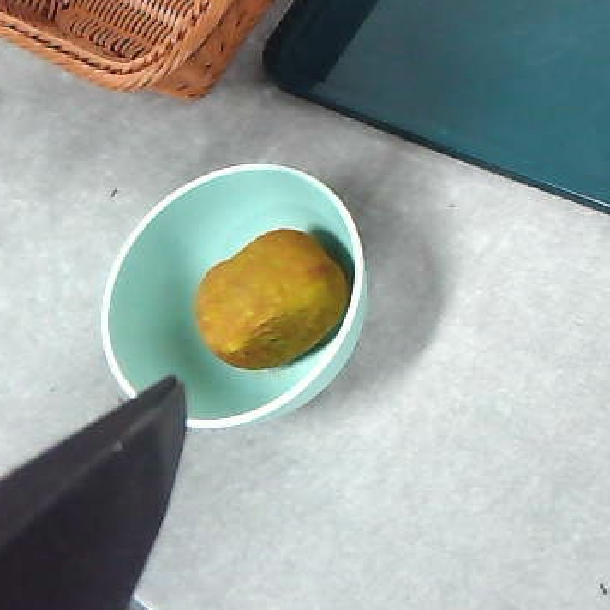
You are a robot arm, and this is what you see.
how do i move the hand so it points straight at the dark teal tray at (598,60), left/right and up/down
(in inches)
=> Right 3.9 inches; up 0.0 inches
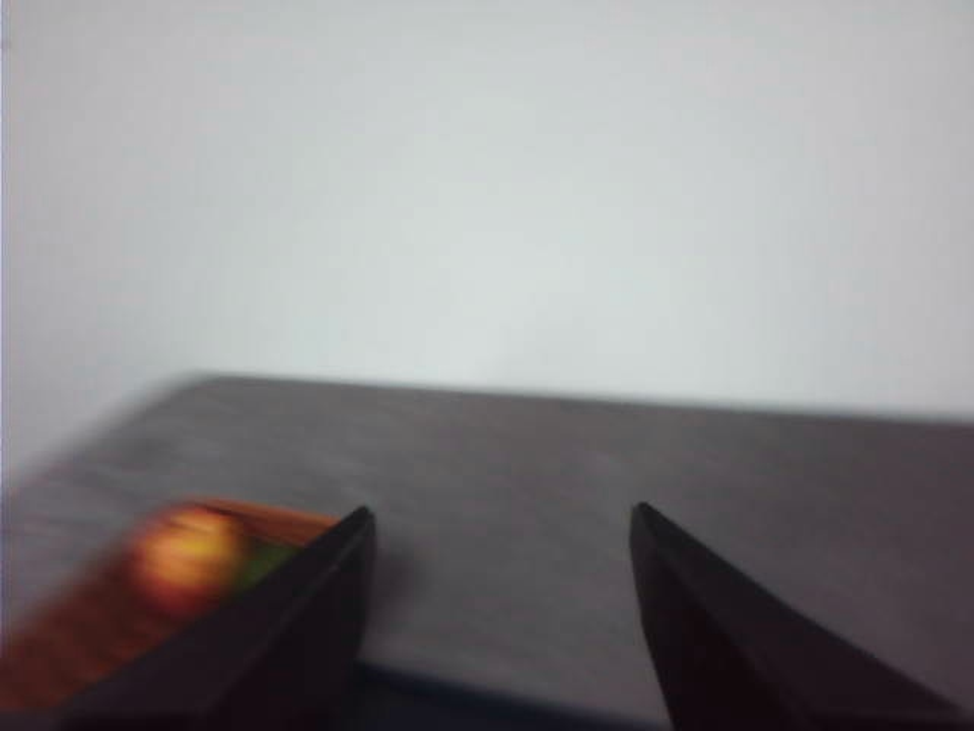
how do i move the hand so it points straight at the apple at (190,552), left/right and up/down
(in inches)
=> Left 8.5 inches; down 8.8 inches
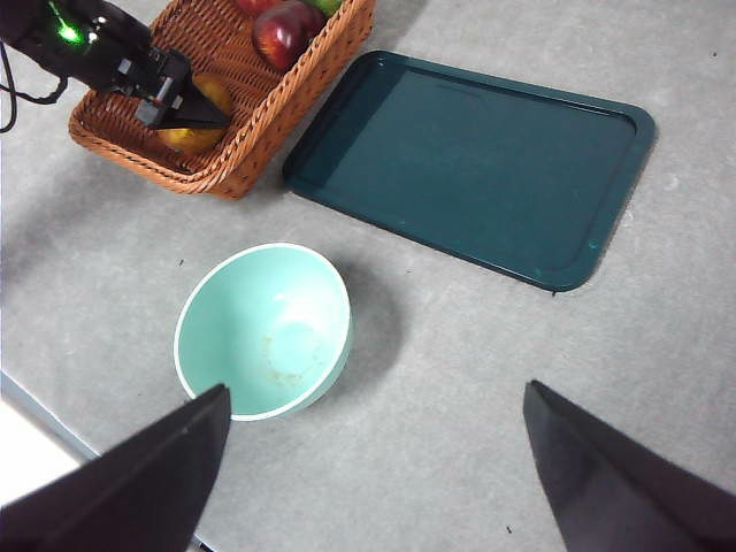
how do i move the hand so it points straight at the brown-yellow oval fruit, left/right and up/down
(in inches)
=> Left 6.7 inches; up 0.6 inches
